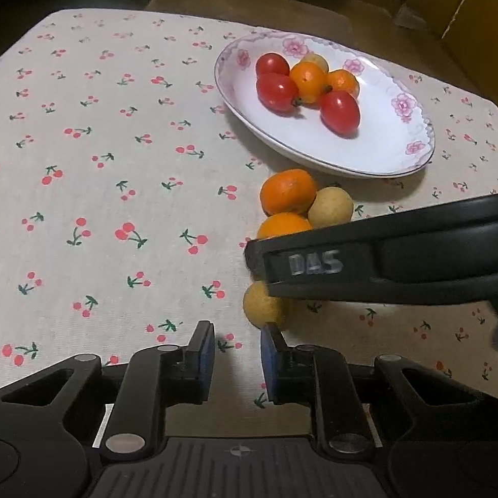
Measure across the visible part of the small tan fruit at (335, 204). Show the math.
Actual size ~ 3.0 cm
Edges: (308, 210), (353, 201)
Size in pixels = sqrt((353 - 308)**2 + (210 - 201)**2) = 46 px
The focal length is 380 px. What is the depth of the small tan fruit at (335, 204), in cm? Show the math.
Distance from the camera = focal length * actual size / size in pixels = 380 * 3.0 / 46 = 24.8 cm
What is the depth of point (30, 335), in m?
0.170
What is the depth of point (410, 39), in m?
1.135
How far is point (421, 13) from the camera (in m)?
1.046
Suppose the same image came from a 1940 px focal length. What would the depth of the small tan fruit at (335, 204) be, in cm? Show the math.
Distance from the camera = focal length * actual size / size in pixels = 1940 * 3.0 / 46 = 126.5 cm
